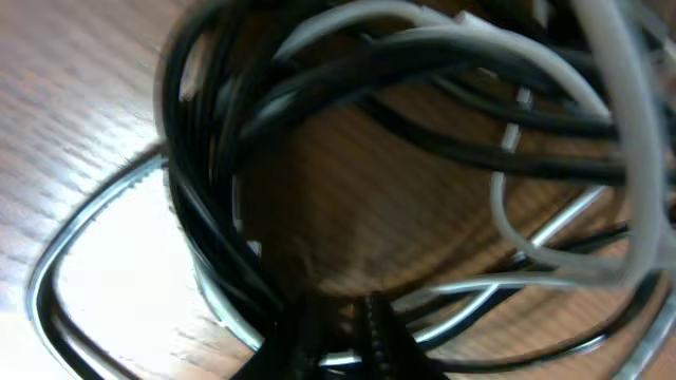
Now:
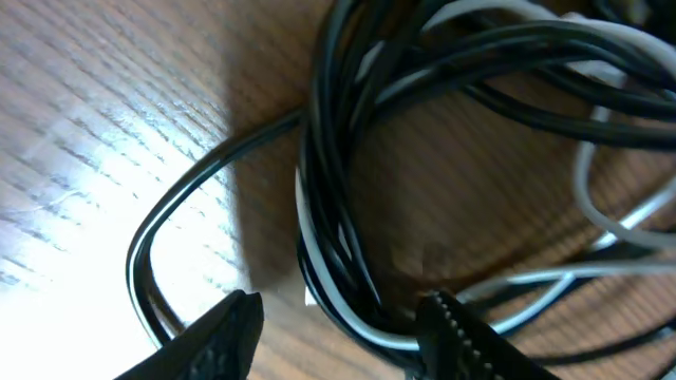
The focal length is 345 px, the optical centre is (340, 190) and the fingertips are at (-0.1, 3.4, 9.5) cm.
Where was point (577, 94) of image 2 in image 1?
[476, 109]
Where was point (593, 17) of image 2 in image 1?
[488, 18]
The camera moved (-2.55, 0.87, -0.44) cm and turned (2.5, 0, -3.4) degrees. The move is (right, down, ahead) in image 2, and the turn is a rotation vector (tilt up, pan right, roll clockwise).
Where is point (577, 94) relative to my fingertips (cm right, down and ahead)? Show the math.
Match in image 1: (476, 109)
Lens distortion: small
Corrected for the turn = (476, 109) rotated by (-2.5, 0, 3.4) degrees = (479, 133)
Shift in x = 479 − 577 = -98 px
Pixels from centre = 479 − 340 = 139 px
Depth = (focal length × move right − pixels from centre × move ahead) / shift = (345 × (-2.55) − 139 × (-0.44)) / (-98) = (-879.75 − (-61.16)) / (-98) = -818.59 / (-98) = 8.4 cm
Right of the camera = (x − centre x) × depth / focal length = (577 − 340) × 8.4 / 345 = 5.8 cm
Down from the camera = (y − centre y) × depth / focal length = (94 − 190) × 8.4 / 345 = -2.3 cm
From the fingertips = (right, down, depth) − fingertips = (5.8, -2.3, 8.4) − (-0.1, 3.4, 9.5) = (5.9, -5.7, -1.1) cm
Is that point where the fingertips would close? no
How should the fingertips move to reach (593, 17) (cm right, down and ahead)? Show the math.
Match in image 1: (488, 18)
Lens distortion: small
Corrected for the turn = (488, 18) rotated by (-2.5, 0, 3.4) degrees = (494, 45)
Shift in x = 494 − 593 = -99 px
Pixels from centre = 494 − 340 = 154 px
Depth = (focal length × move right − pixels from centre × move ahead) / shift = (345 × (-2.55) − 154 × (-0.44)) / (-99) = (-879.75 − (-67.76)) / (-99) = -811.99 / (-99) = 8.2 cm
Right of the camera = (x − centre x) × depth / focal length = (593 − 340) × 8.2 / 345 = 6.0 cm
Down from the camera = (y − centre y) × depth / focal length = (17 − 190) × 8.2 / 345 = -4.1 cm
From the fingertips = (right, down, depth) − fingertips = (6.0, -4.1, 8.2) − (-0.1, 3.4, 9.5) = (6.1, -7.5, -1.3) cm
Is that point where the fingertips would close? no
